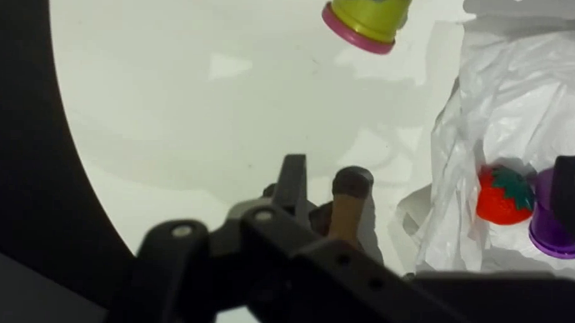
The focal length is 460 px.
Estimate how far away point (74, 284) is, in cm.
210.4
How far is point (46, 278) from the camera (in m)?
2.09
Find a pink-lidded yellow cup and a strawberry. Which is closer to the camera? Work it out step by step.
Pink-lidded yellow cup: at (363, 15), depth ≈ 26.8 cm
Strawberry: at (505, 203), depth ≈ 35.0 cm
Comparison: 26.8 < 35.0
Closer to the camera: pink-lidded yellow cup
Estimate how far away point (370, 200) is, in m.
0.42
